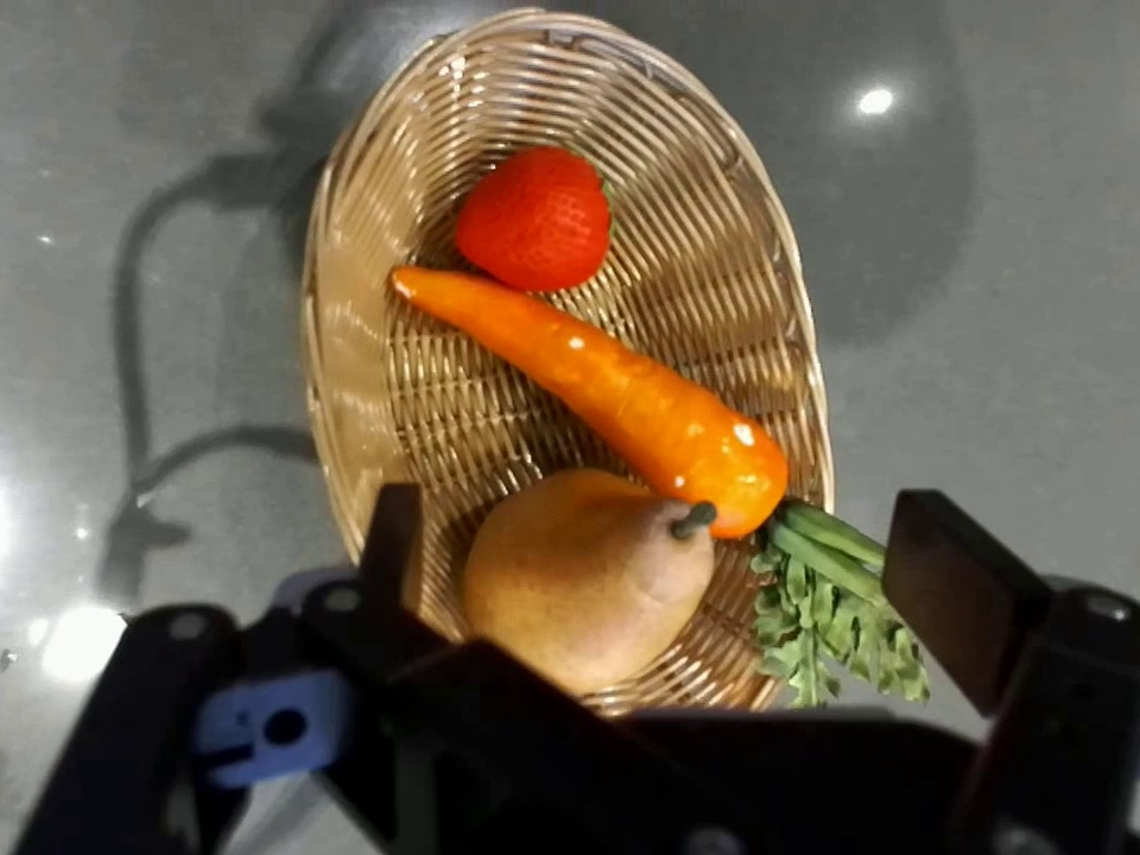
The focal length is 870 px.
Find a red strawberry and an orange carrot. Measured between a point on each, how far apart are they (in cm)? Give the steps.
Red strawberry: at (536, 220), depth ≈ 25.6 cm
Orange carrot: at (595, 381), depth ≈ 27.0 cm
Gap in the image plane ≈ 5.1 cm
Depth gap = 27.0 − 25.6 = 1.4 cm
Total distance = √(gap in the image plane² + depth gap²) = √(5.1² + 1.4²) = 5.3 cm
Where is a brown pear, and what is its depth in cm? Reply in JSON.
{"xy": [570, 582], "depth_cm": 22.7}
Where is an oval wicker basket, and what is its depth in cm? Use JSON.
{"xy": [349, 346], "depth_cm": 25.2}
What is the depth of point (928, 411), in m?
0.37
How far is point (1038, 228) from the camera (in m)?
0.39
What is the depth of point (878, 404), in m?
0.36
